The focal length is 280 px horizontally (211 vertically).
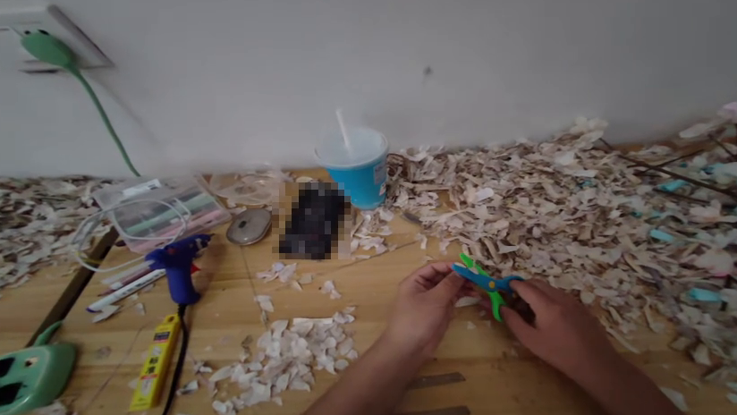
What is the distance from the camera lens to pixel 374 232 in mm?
435

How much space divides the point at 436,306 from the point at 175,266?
33.8 centimetres

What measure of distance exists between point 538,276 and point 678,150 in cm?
40.3

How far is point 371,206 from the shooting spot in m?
0.463

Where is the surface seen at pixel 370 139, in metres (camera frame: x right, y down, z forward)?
(0.004, -0.112, 0.366)

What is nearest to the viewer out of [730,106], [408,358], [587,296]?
[408,358]

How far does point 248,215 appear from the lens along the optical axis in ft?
1.589

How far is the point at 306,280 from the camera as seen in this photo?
15.64 inches

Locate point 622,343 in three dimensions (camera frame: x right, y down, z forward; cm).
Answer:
(28.7, 20.3, 28.9)

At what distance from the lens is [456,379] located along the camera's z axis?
0.288 meters

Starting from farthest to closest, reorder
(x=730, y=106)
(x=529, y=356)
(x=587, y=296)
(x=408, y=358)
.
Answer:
(x=730, y=106), (x=587, y=296), (x=529, y=356), (x=408, y=358)

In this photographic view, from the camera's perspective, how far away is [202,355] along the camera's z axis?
0.349 meters

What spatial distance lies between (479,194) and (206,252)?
446 millimetres

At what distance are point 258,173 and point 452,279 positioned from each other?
447 mm

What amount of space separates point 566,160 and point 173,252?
1.925ft

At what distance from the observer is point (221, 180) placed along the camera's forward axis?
0.553m

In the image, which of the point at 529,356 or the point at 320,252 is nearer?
the point at 529,356

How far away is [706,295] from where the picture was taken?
28.9cm

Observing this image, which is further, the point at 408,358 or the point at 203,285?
the point at 203,285

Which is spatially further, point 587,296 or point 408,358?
point 587,296

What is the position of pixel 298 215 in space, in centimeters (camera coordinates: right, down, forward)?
(-10.8, 1.8, 45.1)

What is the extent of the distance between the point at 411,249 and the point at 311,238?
156 mm

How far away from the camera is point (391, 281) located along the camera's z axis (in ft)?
1.241
